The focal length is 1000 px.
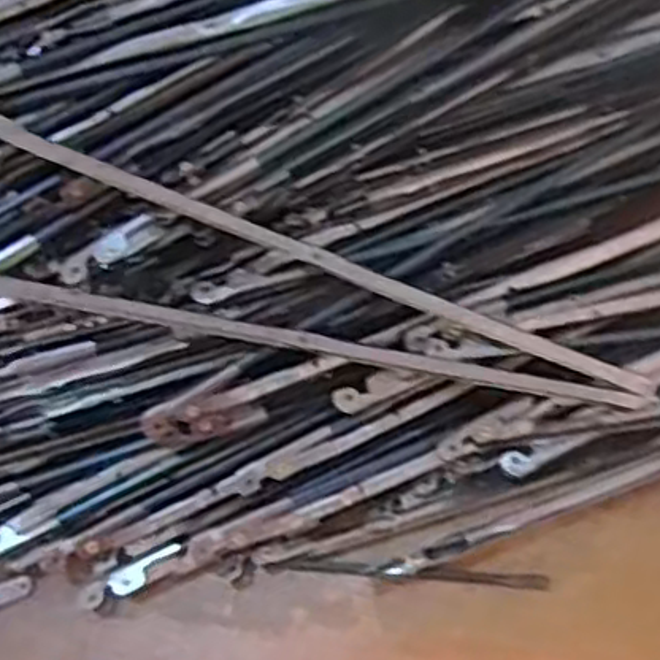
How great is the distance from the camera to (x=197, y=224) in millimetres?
242

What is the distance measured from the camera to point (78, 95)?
243 millimetres

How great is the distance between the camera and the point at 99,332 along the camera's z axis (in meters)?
0.260

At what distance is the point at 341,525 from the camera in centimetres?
25.7

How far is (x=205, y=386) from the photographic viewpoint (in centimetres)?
24.9

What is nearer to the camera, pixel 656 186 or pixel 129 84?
pixel 129 84

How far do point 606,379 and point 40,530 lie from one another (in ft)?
0.492

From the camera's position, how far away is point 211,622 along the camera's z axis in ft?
0.854

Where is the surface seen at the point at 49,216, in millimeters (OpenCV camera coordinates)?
(-67, -27, 243)

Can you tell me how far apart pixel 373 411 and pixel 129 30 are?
0.370 feet

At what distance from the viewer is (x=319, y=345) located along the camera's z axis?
245 mm

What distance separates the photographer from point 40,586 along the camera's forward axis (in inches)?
10.46

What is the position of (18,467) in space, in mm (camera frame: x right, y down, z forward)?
(-79, 35, 259)

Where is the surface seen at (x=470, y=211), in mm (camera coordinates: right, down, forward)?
(37, -31, 262)

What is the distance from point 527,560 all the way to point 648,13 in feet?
0.502

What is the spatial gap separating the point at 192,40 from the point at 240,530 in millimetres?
122

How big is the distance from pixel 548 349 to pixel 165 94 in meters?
0.115

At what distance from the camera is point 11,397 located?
0.847 feet

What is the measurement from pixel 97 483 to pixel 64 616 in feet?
0.116
